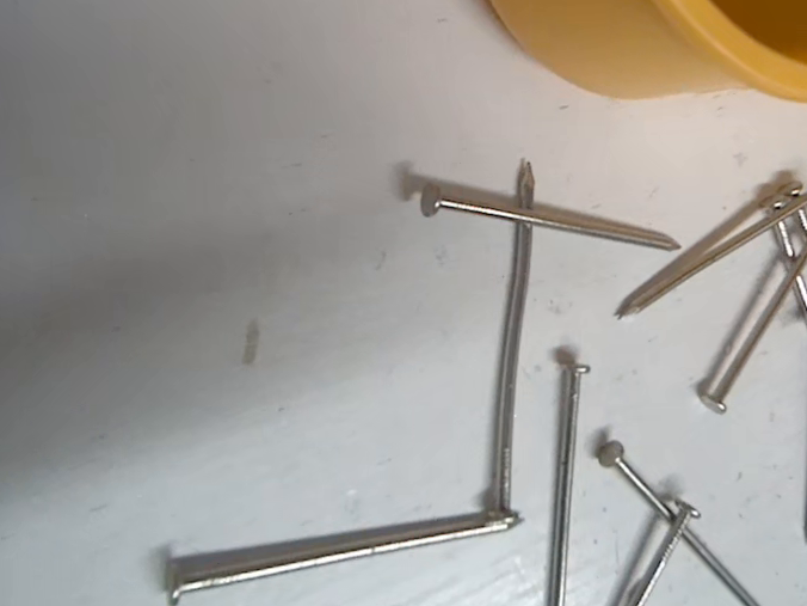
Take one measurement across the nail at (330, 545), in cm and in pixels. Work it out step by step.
Physical size: about 6.1 cm
Opposite edges: (166, 582), (470, 514)
Size in pixels = sqrt((470 - 166)^2 + (582 - 514)^2) = 312 px
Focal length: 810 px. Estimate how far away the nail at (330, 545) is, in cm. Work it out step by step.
Distance = focal length * physical size / size in pixels = 810 * 6.1 / 312 = 15.8 cm
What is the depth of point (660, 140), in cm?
20.8
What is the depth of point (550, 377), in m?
0.188
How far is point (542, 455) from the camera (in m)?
0.186
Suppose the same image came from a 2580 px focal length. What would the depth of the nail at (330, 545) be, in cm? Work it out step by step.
Distance = focal length * physical size / size in pixels = 2580 * 6.1 / 312 = 50.4 cm
